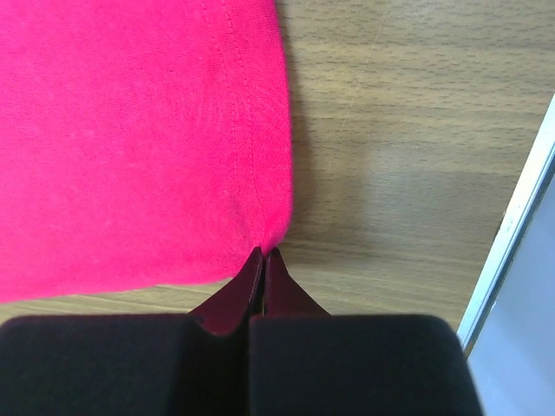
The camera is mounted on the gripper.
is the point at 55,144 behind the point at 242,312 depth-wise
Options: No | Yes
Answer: Yes
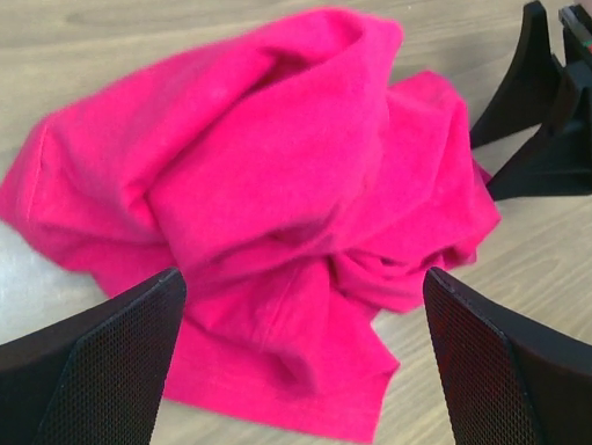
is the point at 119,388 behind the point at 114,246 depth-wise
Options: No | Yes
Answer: No
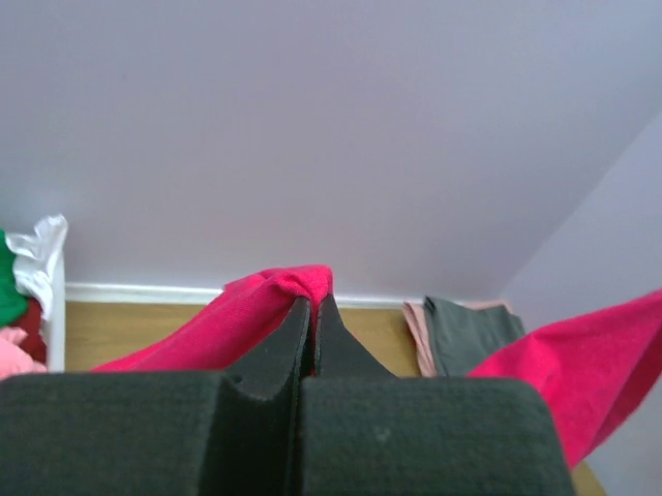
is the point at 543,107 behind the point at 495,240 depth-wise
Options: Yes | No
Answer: No
